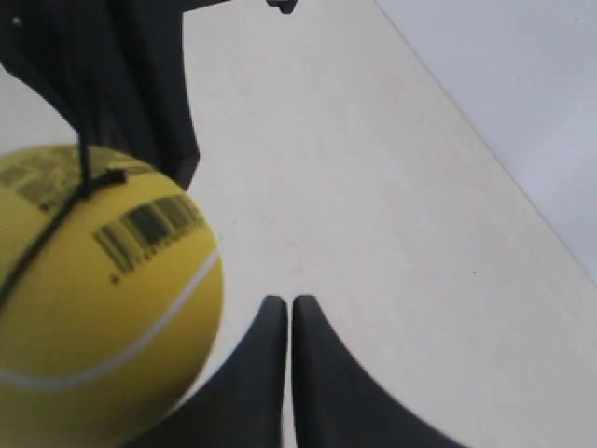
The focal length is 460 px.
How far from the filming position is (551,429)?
1.269ft

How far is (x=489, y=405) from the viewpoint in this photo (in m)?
0.385

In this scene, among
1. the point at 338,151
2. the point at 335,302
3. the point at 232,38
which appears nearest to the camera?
the point at 335,302

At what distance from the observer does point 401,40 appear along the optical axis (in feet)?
2.512

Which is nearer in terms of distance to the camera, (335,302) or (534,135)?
(335,302)

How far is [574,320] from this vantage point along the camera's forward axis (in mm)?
471

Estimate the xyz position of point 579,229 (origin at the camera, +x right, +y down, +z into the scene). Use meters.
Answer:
(0.319, 0.027, 0.524)

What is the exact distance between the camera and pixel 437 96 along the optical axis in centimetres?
68.0

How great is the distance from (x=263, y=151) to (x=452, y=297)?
0.809 ft

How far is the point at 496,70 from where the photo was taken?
1.980 ft

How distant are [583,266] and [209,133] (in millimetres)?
445

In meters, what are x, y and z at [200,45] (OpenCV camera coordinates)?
(-0.126, -0.208, 0.602)

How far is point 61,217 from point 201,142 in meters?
0.420

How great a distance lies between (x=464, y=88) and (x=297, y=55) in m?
0.243

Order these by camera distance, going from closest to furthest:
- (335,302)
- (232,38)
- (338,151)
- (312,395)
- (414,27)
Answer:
1. (312,395)
2. (335,302)
3. (338,151)
4. (232,38)
5. (414,27)

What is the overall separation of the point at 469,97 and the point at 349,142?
0.217 meters

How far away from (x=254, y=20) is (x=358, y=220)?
1.223 ft

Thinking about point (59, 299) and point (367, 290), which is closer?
point (59, 299)

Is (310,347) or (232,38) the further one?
(232,38)

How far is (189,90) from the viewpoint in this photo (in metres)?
0.540

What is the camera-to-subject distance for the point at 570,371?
1.407 ft

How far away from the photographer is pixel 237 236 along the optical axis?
1.394 ft

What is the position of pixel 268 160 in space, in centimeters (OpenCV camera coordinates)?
(-3.1, -4.9, 50.0)
